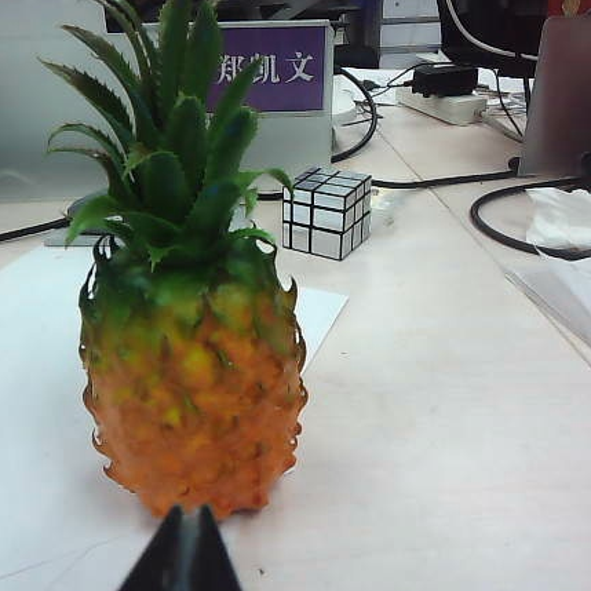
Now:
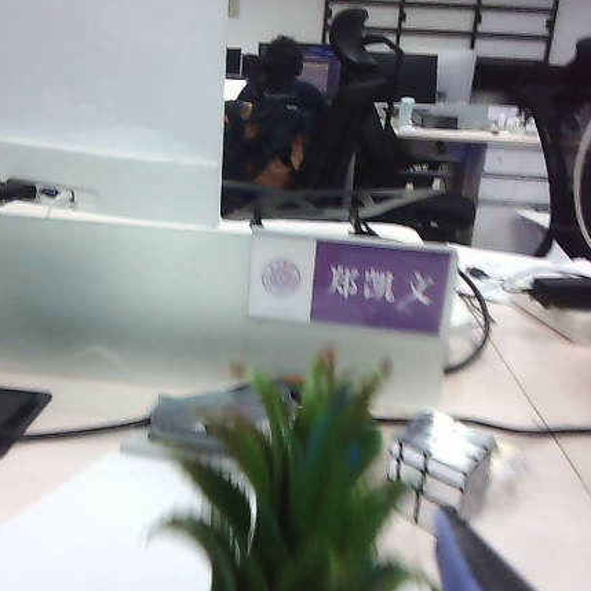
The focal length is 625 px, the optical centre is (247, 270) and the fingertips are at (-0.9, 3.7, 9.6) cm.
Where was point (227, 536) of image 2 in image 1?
[112, 139]
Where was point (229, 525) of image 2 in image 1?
[114, 130]
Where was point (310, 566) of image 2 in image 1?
[177, 120]
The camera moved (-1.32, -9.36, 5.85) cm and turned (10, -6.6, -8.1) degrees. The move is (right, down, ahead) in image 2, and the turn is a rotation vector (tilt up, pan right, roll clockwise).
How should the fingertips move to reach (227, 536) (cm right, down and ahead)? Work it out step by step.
In image 1: (112, 139)
Lens distortion: small
With the camera's turn undone = (112, 139) rotated by (-10, 6.6, 8.1) degrees = (199, 239)
Disparity in y = 239 − 536 = -297 px
Pixels from centre = 239 − 270 = -31 px
Depth = (focal length × move down − pixels from centre × move ahead) / disparity = (625 × (-9.36) − (-31) × 5.85) / (-297) = (-5850 − (-181.35)) / (-297) = -5668.65 / (-297) = 19.1 cm
Right of the camera = (x − centre x) × depth / focal length = (227 − 247) × 19.1 / 625 = -0.6 cm
Down from the camera = (y − centre y) × depth / focal length = (536 − 270) × 19.1 / 625 = 8.1 cm
From the fingertips = (right, down, depth) − fingertips = (-0.6, 8.1, 19.1) − (-0.9, 3.7, 9.6) = (0.3, 4.4, 9.5) cm
Would the fingertips close on that exact spot? no
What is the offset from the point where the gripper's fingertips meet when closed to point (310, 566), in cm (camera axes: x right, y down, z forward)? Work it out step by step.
In image 1: (177, 120)
Lens distortion: small
With the camera's turn undone = (177, 120) rotated by (-10, 6.6, 8.1) degrees = (264, 229)
Disparity in y = 229 − 566 = -337 px
Pixels from centre = 229 − 270 = -41 px
Depth = (focal length × move down − pixels from centre × move ahead) / disparity = (625 × (-9.36) − (-41) × 5.85) / (-337) = (-5850 − (-239.85)) / (-337) = -5610.15 / (-337) = 16.6 cm
Right of the camera = (x − centre x) × depth / focal length = (310 − 247) × 16.6 / 625 = 1.7 cm
Down from the camera = (y − centre y) × depth / focal length = (566 − 270) × 16.6 / 625 = 7.9 cm
From the fingertips = (right, down, depth) − fingertips = (1.7, 7.9, 16.6) − (-0.9, 3.7, 9.6) = (2.6, 4.2, 7.0) cm
Would the fingertips close on that exact spot? no
